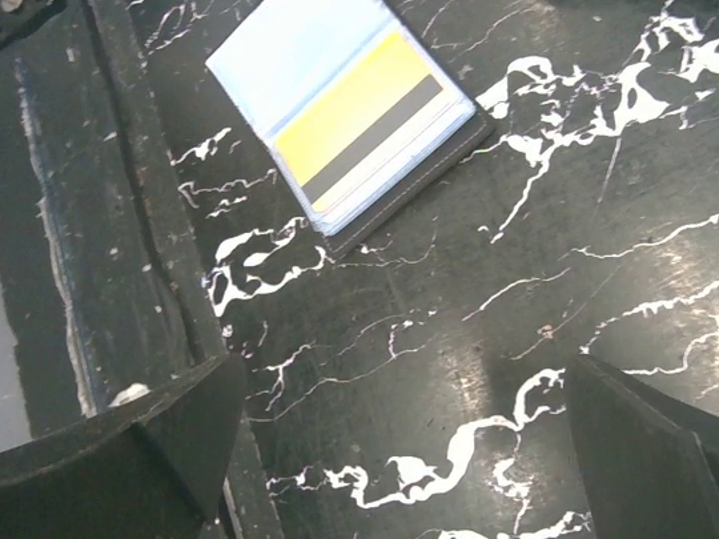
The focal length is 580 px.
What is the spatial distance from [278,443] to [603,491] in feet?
0.697

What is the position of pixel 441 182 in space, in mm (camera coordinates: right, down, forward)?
(41, -42, 283)

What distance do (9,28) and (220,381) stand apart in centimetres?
42.3

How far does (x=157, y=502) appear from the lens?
0.099 metres

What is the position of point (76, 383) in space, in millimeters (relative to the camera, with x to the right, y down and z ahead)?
(-172, 71, 366)

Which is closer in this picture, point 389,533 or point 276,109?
point 389,533

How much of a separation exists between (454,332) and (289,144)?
0.431ft

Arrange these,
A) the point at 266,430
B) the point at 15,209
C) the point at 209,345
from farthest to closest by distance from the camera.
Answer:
1. the point at 15,209
2. the point at 209,345
3. the point at 266,430

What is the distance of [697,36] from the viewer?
0.792 feet

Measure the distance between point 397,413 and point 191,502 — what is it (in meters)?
0.171

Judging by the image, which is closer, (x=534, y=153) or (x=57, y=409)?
(x=534, y=153)

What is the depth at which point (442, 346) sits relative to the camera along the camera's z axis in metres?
0.270

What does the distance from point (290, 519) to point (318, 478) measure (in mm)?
27

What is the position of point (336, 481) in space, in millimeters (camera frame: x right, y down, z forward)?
(-11, 105, 284)

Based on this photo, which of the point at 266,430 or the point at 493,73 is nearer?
the point at 493,73

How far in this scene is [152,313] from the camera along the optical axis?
35.4 centimetres

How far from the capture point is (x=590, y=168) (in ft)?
0.828

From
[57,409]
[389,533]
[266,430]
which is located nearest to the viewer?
[389,533]

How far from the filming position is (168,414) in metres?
0.105

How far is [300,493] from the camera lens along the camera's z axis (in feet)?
0.956

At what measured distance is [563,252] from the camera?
9.93 inches

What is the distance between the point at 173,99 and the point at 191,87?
0.046 feet

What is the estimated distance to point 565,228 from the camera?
0.832 ft
